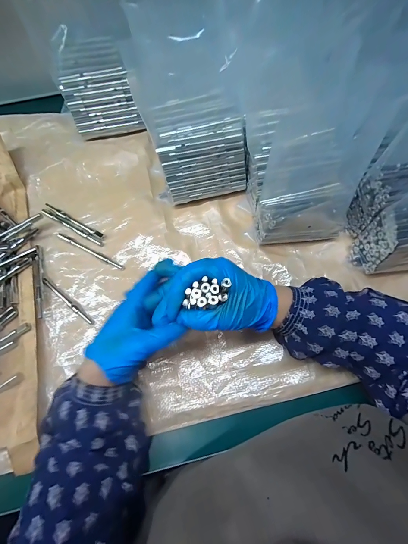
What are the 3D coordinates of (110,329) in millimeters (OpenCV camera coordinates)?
(-99, 61, 270)

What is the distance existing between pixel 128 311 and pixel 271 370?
0.625ft

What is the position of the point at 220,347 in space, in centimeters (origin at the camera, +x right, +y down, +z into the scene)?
(2.2, 9.8, 33.1)

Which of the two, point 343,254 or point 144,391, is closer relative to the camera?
point 144,391

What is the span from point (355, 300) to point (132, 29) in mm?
423

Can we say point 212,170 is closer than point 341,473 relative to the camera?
No

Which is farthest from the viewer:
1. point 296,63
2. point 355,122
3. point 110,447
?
point 296,63

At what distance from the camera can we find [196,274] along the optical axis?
0.25 meters

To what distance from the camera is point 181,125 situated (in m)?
0.34

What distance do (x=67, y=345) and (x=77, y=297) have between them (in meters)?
0.07

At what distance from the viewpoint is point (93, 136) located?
16.78 inches

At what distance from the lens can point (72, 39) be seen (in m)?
0.34

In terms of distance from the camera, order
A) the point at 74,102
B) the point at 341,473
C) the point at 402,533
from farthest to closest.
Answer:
the point at 74,102 > the point at 341,473 > the point at 402,533

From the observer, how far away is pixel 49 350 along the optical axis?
0.34 metres

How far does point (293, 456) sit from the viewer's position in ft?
0.77

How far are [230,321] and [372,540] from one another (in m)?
0.17

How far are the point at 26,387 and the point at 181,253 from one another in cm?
25.7

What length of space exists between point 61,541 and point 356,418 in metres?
0.29

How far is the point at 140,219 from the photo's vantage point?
1.258 ft

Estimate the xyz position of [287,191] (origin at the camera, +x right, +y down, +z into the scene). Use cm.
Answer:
(11.6, -11.3, 35.3)

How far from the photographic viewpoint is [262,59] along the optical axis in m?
0.35

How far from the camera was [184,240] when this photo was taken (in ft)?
1.24
